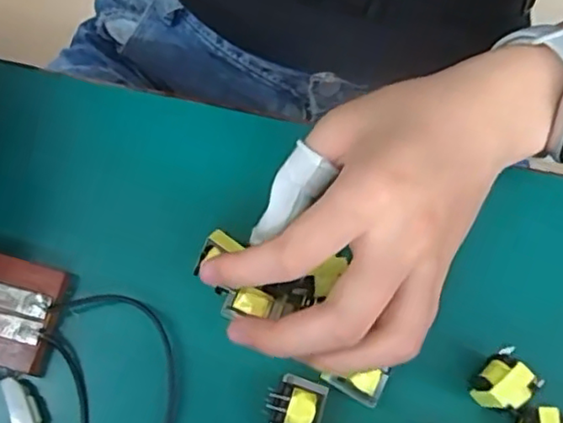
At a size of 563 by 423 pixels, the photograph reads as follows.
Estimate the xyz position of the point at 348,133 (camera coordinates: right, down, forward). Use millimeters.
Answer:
(29, -34, 268)

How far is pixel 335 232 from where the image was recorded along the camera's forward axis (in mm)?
232

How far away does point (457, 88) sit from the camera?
276mm

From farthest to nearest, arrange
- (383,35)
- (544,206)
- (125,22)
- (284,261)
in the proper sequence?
(125,22) → (383,35) → (544,206) → (284,261)

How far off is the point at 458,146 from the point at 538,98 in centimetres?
5.0

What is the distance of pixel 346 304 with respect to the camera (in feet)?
0.764

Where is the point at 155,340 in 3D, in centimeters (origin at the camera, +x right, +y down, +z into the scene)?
(-5.9, 5.9, 27.9)

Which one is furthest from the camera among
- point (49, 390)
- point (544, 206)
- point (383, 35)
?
point (383, 35)

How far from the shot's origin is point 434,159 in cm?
25.2

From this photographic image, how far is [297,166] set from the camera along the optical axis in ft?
0.910

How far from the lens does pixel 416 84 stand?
0.281 metres

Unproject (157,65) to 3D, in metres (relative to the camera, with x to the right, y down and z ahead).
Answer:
(-0.090, -0.106, 0.434)

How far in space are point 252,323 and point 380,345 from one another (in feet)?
0.165

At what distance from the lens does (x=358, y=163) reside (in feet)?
0.826

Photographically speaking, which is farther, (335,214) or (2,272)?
(2,272)

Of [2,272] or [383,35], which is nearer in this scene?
[2,272]

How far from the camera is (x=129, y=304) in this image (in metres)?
0.282

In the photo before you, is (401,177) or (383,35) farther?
(383,35)

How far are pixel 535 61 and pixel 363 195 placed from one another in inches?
4.28

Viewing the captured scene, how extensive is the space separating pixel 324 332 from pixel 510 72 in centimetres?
14.3

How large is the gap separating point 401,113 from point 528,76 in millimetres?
59

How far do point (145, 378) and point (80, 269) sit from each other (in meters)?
0.062

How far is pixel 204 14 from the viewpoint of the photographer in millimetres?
399
